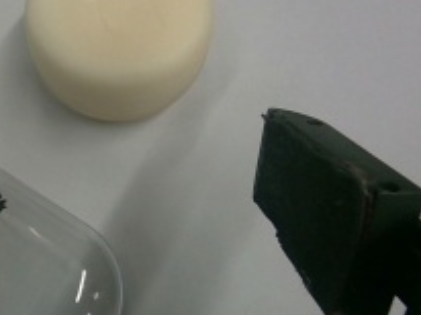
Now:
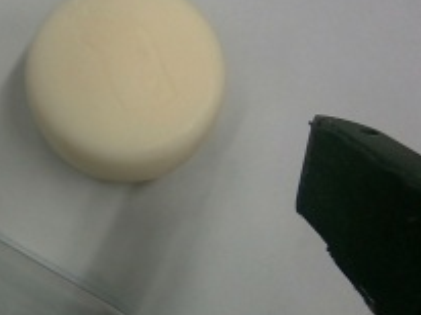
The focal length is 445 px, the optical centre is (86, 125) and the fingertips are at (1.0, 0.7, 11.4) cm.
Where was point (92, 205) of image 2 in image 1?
[88, 144]
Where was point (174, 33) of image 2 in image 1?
out of view
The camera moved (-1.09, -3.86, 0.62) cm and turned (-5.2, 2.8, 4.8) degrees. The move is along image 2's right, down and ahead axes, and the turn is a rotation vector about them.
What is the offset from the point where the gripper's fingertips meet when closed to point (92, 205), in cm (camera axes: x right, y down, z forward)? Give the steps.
In image 1: (88, 144)
Lens distortion: small
Without the rotation = (88, 144) rotated by (5.2, -2.8, -4.8) degrees = (66, 104)
Shift in y = 104 − 205 = -101 px
Pixels from centre = 104 − 125 = -21 px
Depth = (focal length × move down − pixels from centre × move ahead) / shift = (445 × (-3.86) − (-21) × 0.62) / (-101) = (-1717.7 − (-13.02)) / (-101) = -1704.68 / (-101) = 16.9 cm
Right of the camera = (x − centre x) × depth / focal length = (92 − 86) × 16.9 / 445 = 0.2 cm
Down from the camera = (y − centre y) × depth / focal length = (205 − 125) × 16.9 / 445 = 3.0 cm
From the fingertips = (right, down, depth) − fingertips = (0.2, 3.0, 16.9) − (1.0, 0.7, 11.4) = (-0.8, 2.3, 5.5) cm
Between the fingers? no
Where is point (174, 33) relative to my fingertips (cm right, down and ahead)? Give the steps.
In image 1: out of view, so can't triangulate
Estimated depth ≈ 14.1 cm
Right of the camera = (x − centre x) × depth / focal length = (174 − 86) × 14.1 / 445 = 2.8 cm
Down from the camera = (y − centre y) × depth / focal length = (33 − 125) × 14.1 / 445 = -2.9 cm
From the fingertips = (right, down, depth) − fingertips = (2.8, -2.9, 14.1) − (1.0, 0.7, 11.4) = (1.8, -3.6, 2.7) cm
Between the fingers? no
